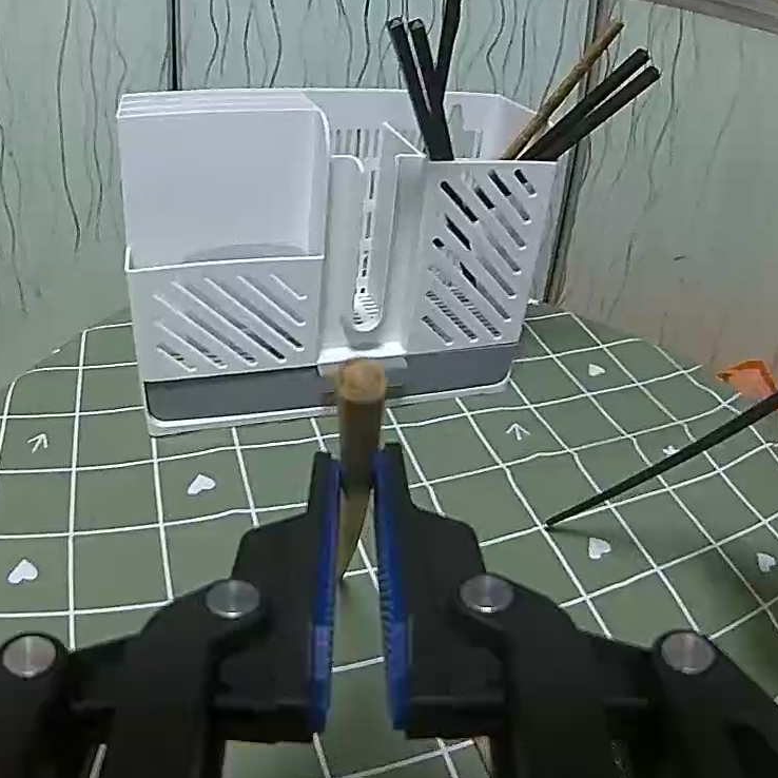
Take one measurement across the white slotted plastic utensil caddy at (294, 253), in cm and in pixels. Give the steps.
True span ≈ 24.3 cm
Edges: (125, 264), (547, 239)
Span in pixels = sqrt((547 - 125)^2 + (264 - 239)^2) = 423 px
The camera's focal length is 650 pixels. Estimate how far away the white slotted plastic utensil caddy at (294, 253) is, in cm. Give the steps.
Distance = focal length * true span / span in pixels = 650 * 24.3 / 423 = 37.3 cm
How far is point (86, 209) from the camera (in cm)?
71.1
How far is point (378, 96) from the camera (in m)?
0.383
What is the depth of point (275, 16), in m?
0.615
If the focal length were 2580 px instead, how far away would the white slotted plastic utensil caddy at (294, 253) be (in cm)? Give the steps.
Distance = focal length * true span / span in pixels = 2580 * 24.3 / 423 = 148.2 cm
